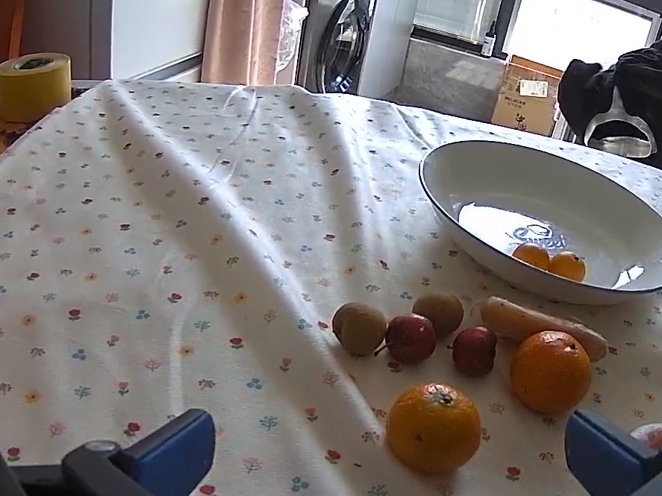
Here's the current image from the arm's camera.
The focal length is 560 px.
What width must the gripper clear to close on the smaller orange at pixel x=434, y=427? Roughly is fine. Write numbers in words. Four centimetres.
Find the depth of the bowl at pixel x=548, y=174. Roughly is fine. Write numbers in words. Forty-seven centimetres.
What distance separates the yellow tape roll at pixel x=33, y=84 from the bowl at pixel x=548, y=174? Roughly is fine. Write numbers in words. Forty-nine centimetres.
